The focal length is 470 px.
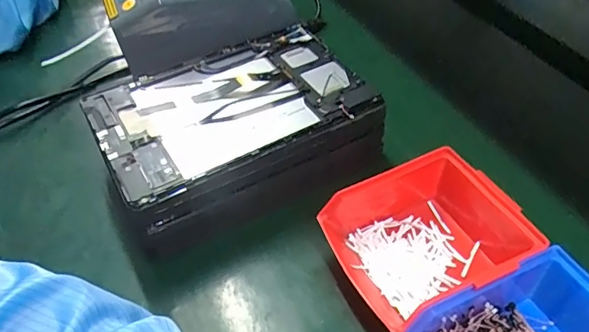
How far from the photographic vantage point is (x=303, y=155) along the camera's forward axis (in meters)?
0.418

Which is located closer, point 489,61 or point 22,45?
point 22,45

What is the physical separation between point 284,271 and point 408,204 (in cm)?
13.2

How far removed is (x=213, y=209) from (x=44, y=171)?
0.219 meters

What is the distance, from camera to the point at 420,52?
1.075 meters

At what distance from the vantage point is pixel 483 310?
34.1 cm

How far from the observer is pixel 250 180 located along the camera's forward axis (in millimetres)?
402

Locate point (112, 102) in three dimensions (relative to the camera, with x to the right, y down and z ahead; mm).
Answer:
(-168, -59, 436)

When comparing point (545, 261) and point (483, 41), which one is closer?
point (545, 261)

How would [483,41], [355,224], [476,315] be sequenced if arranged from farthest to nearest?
[483,41], [355,224], [476,315]

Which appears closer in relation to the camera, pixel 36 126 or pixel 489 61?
pixel 36 126

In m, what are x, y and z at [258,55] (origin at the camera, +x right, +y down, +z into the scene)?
(-0.036, -0.112, 0.480)

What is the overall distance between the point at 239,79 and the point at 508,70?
809 mm

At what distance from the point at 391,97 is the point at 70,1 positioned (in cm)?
50.4

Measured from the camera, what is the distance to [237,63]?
0.480 m

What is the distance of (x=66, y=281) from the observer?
330 mm

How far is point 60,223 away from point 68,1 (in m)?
0.423

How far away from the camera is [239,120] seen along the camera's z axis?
433 millimetres

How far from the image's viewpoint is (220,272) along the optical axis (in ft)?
1.398

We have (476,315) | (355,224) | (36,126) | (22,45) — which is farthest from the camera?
(22,45)

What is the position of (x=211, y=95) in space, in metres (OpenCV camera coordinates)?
(-0.077, -0.066, 0.442)

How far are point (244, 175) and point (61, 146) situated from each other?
25.3cm

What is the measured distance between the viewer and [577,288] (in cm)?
35.0
